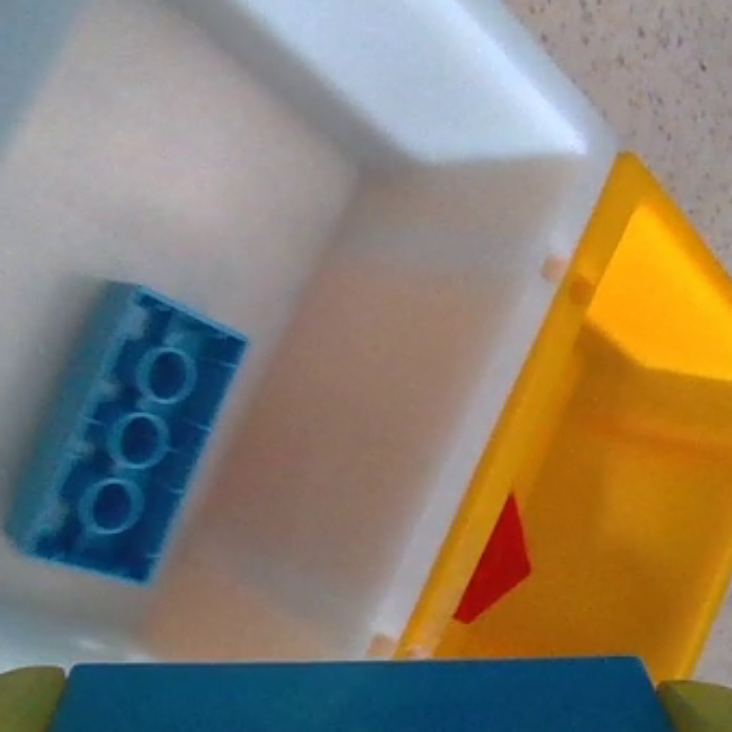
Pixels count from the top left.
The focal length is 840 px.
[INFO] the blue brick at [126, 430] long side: 6cm
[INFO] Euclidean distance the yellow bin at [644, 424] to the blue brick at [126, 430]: 18cm
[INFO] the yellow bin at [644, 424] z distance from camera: 28cm
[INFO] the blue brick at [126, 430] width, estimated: 3cm
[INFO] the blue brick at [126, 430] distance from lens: 19cm
